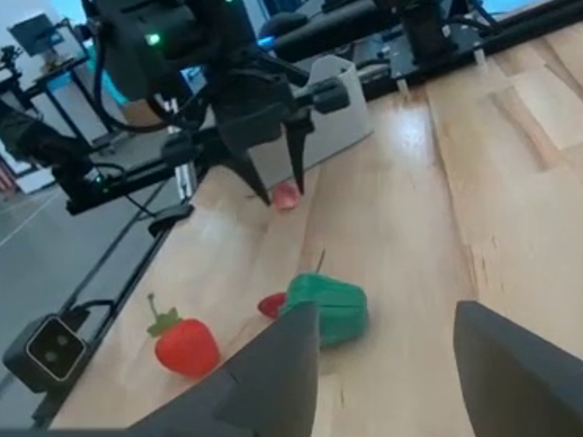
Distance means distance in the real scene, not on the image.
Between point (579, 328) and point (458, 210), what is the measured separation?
6.16 inches

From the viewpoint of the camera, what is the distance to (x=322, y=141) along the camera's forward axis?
1.928ft

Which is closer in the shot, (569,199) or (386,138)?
(569,199)

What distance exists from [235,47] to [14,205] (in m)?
5.58

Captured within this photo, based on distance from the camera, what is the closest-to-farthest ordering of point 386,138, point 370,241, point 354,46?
1. point 370,241
2. point 386,138
3. point 354,46

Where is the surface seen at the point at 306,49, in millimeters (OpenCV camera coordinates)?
(36, -368, 1114)

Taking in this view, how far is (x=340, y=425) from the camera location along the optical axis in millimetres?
276

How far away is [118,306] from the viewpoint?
52.8 cm

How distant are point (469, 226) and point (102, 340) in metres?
0.34

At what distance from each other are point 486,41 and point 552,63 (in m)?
0.13

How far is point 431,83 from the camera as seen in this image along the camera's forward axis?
65.6 cm

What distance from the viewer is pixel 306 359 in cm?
8.3

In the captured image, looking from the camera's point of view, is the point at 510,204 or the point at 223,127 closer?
the point at 510,204

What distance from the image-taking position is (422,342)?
29.6cm

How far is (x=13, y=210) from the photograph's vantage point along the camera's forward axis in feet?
17.12

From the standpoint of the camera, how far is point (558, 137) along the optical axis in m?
0.41

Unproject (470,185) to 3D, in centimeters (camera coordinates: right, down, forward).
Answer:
(15.2, -2.8, 41.5)

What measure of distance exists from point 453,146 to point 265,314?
0.25 metres

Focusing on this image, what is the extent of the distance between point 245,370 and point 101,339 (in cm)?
45.2

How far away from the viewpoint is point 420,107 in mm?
606

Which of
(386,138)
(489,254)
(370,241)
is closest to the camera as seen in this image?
(489,254)

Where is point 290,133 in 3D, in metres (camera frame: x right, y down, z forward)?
(0.001, -0.079, 0.483)

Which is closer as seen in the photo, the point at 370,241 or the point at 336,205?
the point at 370,241
